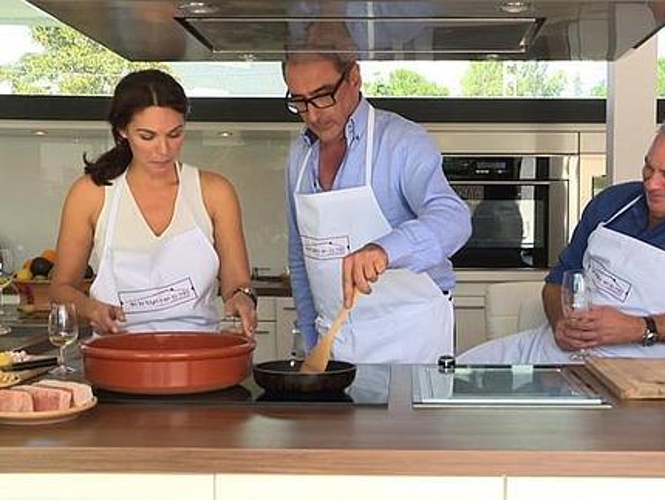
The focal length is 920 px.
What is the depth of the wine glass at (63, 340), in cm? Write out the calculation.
Endpoints: (63, 304), (63, 374)
Physical span ≈ 12.9 cm
Apparent span = 374 - 304 = 70 px
Distance = focal length · physical span / apparent span = 920 · 12.9 / 70 = 169.5 cm
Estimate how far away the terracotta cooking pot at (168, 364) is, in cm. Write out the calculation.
Endpoints: (83, 364), (251, 364)
Physical span ≈ 28.7 cm
Apparent span = 251 - 83 = 168 px
Distance = focal length · physical span / apparent span = 920 · 28.7 / 168 = 157.2 cm
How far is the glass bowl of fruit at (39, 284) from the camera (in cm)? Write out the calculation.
Endpoints: (14, 282), (91, 282)
Physical span ≈ 25.9 cm
Apparent span = 91 - 14 = 77 px
Distance = focal length · physical span / apparent span = 920 · 25.9 / 77 = 309.5 cm
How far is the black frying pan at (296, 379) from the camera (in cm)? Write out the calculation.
Endpoints: (252, 375), (355, 377)
Physical span ≈ 18.1 cm
Apparent span = √((355 - 252)² + (377 - 375)²) = 103 px
Distance = focal length · physical span / apparent span = 920 · 18.1 / 103 = 161.7 cm
